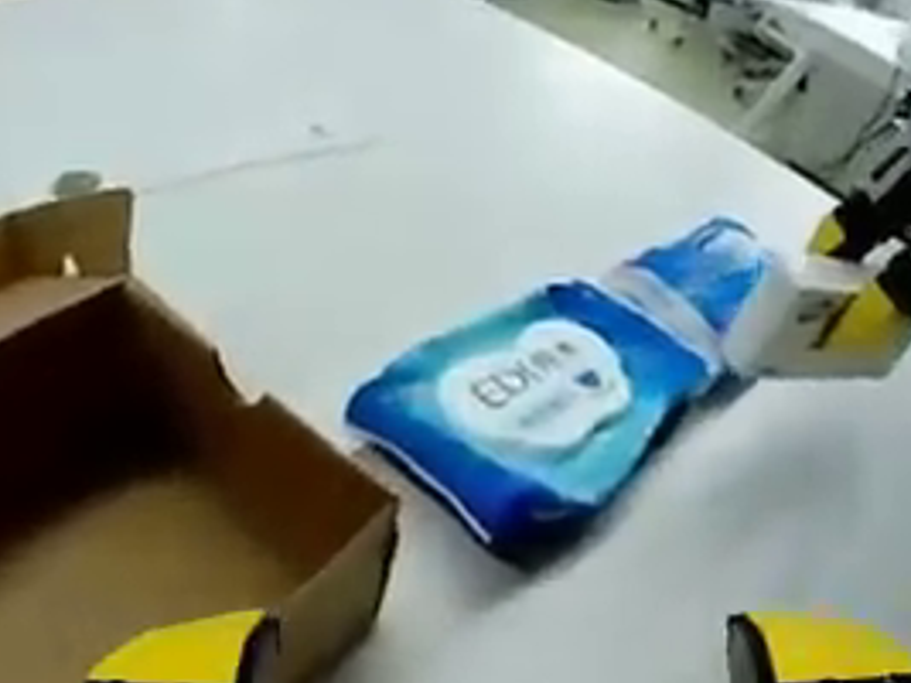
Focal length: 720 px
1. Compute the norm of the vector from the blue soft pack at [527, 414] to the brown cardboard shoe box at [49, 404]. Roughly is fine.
0.22 meters
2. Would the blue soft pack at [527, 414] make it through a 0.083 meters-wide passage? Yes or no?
no
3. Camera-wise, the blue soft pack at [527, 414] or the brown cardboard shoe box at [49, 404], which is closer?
the brown cardboard shoe box
